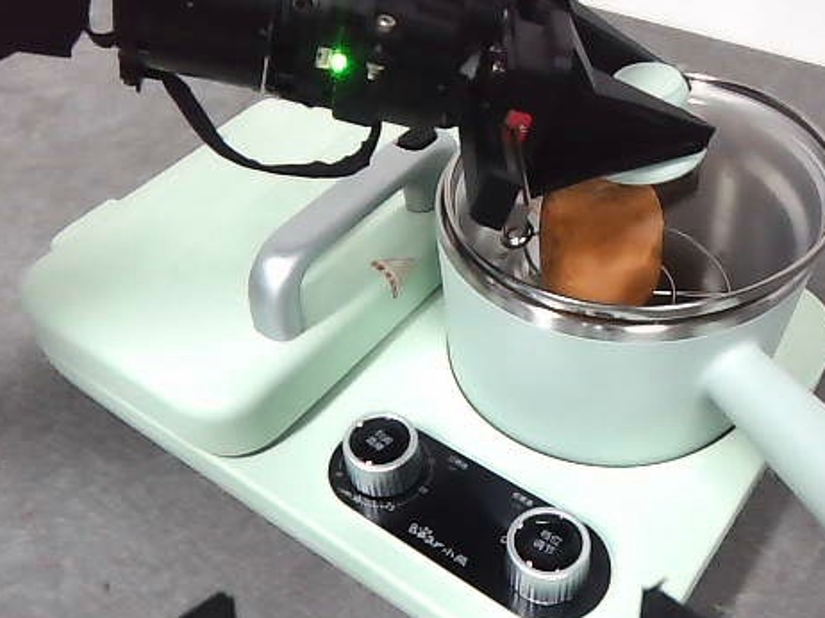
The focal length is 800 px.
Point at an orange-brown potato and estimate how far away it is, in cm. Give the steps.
Location: (602, 240)
Endpoints: (540, 235), (663, 245)
Span in pixels = sqrt((663 - 540)**2 + (245 - 235)**2) = 123 px
True span ~ 5.2 cm
Distance from the camera = focal length * true span / span in pixels = 800 * 5.2 / 123 = 33.8 cm
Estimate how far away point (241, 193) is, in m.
0.442
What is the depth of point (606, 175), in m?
0.302
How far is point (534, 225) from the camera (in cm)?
37.7
